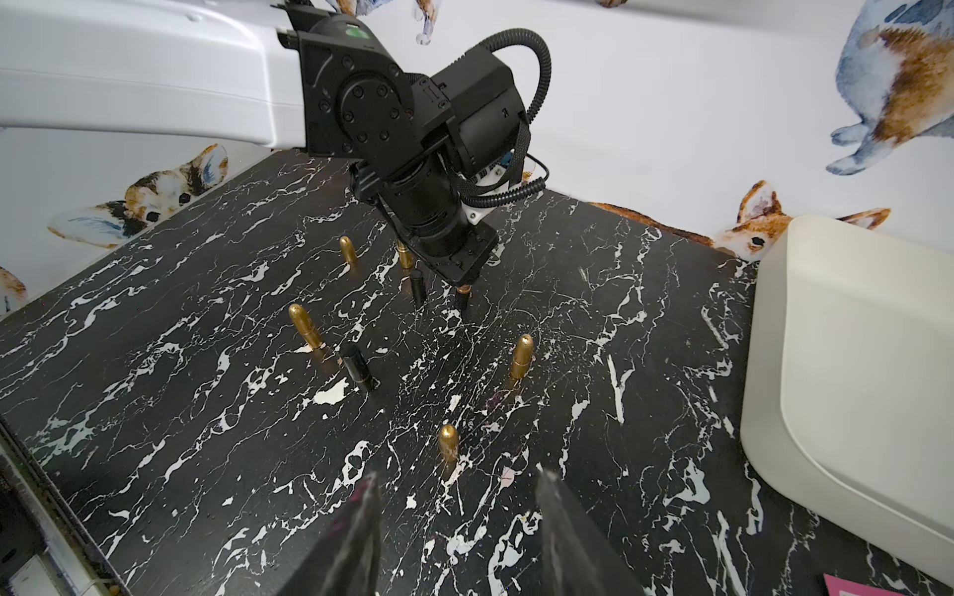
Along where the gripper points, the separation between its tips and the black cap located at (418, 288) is 35.4 cm.
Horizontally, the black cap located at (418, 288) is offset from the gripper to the left.
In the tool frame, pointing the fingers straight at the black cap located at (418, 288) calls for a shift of 6.5 cm left and 10.2 cm down.
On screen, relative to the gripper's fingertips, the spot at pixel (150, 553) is lower.
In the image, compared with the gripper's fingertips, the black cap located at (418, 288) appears higher.
